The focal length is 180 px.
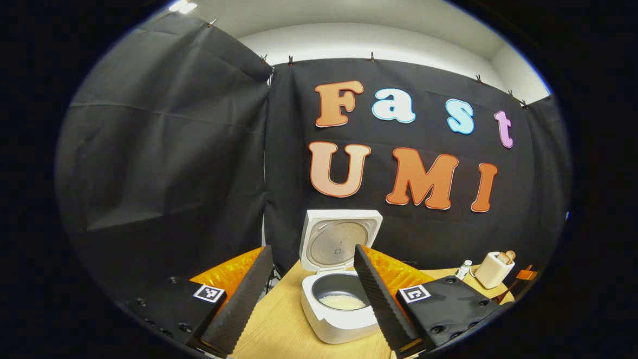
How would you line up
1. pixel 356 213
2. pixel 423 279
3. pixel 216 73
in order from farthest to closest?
pixel 216 73 > pixel 356 213 > pixel 423 279

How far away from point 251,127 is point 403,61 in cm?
106.3

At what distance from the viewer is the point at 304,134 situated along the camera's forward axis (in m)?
0.974

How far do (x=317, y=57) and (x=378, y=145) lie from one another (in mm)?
856

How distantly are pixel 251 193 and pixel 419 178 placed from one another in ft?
2.934

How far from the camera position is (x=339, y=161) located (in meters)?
0.898

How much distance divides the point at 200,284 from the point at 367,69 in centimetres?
119.1

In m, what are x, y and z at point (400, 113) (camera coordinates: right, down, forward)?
(0.436, -0.389, 0.785)

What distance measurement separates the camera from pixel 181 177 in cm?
49.5

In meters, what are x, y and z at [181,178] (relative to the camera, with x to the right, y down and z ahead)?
(-0.509, -0.002, 0.493)

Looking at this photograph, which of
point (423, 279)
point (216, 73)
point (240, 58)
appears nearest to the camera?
point (423, 279)

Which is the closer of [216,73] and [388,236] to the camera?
[216,73]

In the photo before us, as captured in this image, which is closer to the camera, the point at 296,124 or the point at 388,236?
the point at 388,236

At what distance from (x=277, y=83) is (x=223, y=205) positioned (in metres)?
0.951

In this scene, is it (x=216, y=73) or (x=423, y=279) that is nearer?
(x=423, y=279)

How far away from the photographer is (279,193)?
1.016 metres

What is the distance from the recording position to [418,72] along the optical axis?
724mm

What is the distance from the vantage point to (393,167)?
803 millimetres

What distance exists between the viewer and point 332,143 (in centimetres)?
91.0

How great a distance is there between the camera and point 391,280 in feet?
0.287

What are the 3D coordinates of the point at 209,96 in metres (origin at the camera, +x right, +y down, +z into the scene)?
(-0.480, -0.418, 0.567)

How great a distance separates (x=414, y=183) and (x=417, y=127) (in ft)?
1.081

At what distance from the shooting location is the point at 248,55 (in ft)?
2.383
